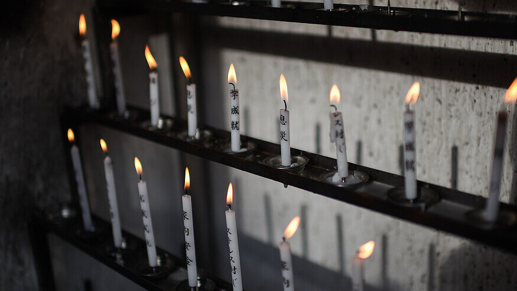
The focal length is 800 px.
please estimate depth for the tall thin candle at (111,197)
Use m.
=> About 1.031m.
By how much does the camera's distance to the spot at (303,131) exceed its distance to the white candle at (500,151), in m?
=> The spot at (303,131) is farther by 0.433m.
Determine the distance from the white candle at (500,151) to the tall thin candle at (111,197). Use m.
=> About 0.546m apart.
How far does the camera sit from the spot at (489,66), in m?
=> I'd say 0.898m.
